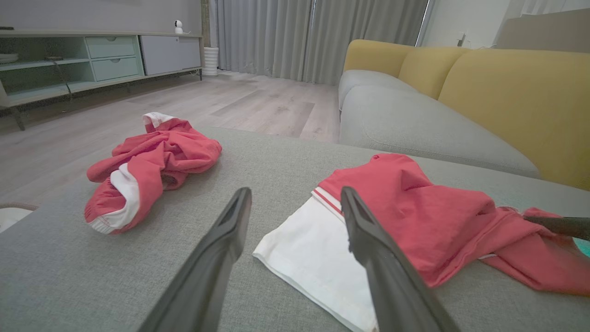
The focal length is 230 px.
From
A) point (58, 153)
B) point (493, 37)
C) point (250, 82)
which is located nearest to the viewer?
point (58, 153)

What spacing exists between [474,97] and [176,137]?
53.30 inches

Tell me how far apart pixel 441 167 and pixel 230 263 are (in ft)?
1.548

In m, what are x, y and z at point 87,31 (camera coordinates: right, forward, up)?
(-1.353, 1.378, 0.942)

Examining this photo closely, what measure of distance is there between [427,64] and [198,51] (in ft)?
7.846

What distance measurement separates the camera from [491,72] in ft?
3.288

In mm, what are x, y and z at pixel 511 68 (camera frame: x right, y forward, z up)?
(899, 888, 448)

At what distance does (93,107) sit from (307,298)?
6.976 ft

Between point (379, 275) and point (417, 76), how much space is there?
227.5cm

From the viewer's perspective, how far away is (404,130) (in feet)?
2.326

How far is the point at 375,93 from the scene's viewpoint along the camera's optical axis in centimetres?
117.7

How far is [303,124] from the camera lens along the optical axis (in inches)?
69.18

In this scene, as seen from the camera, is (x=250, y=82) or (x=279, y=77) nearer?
(x=250, y=82)

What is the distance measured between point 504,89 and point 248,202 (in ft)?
4.107

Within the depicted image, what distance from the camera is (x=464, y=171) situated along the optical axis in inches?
17.15

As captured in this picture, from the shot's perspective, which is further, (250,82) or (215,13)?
(215,13)

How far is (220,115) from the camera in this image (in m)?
1.707

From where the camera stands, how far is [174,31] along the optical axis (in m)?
2.514

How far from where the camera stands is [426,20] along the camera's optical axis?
2818 mm

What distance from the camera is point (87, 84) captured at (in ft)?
4.792

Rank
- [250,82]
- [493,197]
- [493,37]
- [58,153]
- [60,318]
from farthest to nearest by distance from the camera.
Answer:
[250,82]
[493,37]
[58,153]
[493,197]
[60,318]

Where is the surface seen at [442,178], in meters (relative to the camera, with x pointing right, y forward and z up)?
(0.257, 0.387, -0.004)

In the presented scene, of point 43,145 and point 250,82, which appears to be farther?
point 250,82
